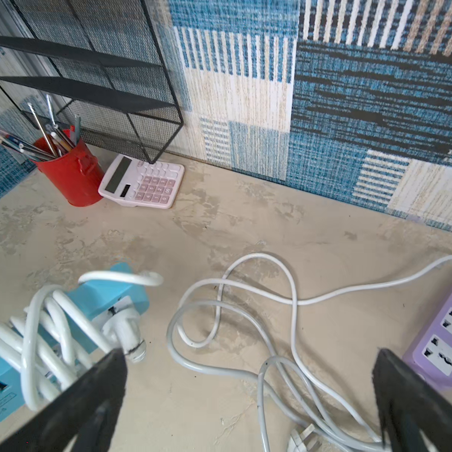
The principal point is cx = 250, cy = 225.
What translation, in centimetres, carries the fingertip point onto the purple power strip? Express it along the camera axes: x right, y up, z forward.
(24.5, -10.0, 23.1)
